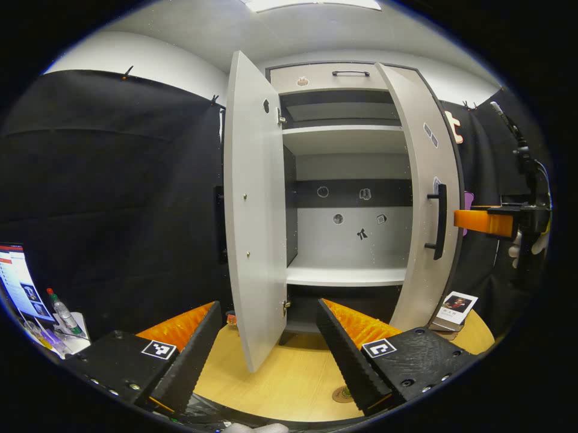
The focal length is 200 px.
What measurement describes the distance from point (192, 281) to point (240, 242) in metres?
0.969

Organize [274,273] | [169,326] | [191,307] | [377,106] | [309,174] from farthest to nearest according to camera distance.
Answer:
1. [191,307]
2. [309,174]
3. [377,106]
4. [274,273]
5. [169,326]

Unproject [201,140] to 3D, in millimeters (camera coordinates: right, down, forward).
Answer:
(-504, -517, 989)

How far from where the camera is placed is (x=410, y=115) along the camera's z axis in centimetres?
27.3

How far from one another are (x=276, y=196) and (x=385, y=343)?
15.37 inches

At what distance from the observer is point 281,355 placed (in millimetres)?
505

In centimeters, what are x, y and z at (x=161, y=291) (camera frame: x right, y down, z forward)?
(-66.6, 45.6, 79.5)

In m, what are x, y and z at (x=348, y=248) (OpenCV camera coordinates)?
(0.236, 0.140, 0.737)

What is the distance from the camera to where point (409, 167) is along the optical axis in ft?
2.100

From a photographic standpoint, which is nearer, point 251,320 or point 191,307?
point 251,320

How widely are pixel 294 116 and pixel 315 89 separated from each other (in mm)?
208

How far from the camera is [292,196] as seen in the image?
0.674 metres

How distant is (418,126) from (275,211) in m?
0.369

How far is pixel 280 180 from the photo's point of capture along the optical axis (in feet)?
1.506

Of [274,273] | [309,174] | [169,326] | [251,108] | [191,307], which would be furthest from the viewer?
[191,307]

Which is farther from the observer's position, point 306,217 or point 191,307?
point 191,307

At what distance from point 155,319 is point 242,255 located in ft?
3.196

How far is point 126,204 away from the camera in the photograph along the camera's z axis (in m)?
0.619

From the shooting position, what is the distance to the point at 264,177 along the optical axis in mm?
362

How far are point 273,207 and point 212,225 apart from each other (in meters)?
0.869

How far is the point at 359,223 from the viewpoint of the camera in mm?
714

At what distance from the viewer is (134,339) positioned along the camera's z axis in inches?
2.14

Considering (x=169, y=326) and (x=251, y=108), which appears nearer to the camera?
(x=169, y=326)
